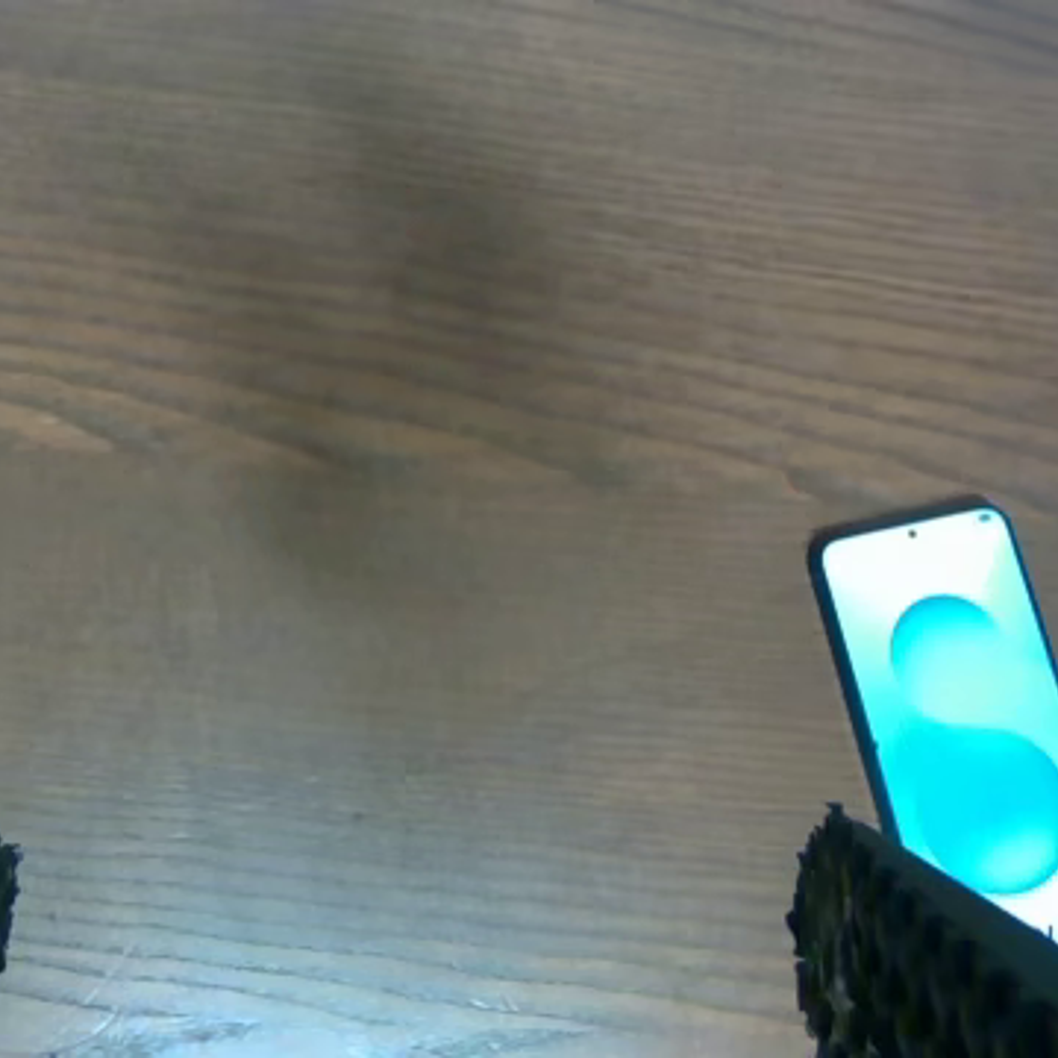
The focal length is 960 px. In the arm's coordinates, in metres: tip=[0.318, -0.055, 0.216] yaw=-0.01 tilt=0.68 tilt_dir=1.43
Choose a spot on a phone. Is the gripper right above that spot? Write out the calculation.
Phone: pixel (971, 745)
Spot straight below the gripper: (338, 782)
Offset right in the image: about 0.213 m
Offset up in the image: about 0.012 m
Image right, in the arm's axes = (cos(yaw), sin(yaw)) = (cos(-0.01), sin(-0.01)) = (1.000, -0.010)
Image up, in the arm's axes = (-sin(yaw), cos(yaw)) = (0.010, 1.000)
Move = offset right * image right + offset up * image up = 0.213 * (1.000, -0.010) + 0.012 * (0.010, 1.000) = (0.213, 0.010) m
New position = tip + move = (0.318, -0.055) + (0.213, 0.010) = (0.531, -0.045) m
Distance to move = sqrt(0.213^2 + 0.010^2) = 0.213 m
Lined up (within 0.02 m)? 0.213 >= 0.02, so no
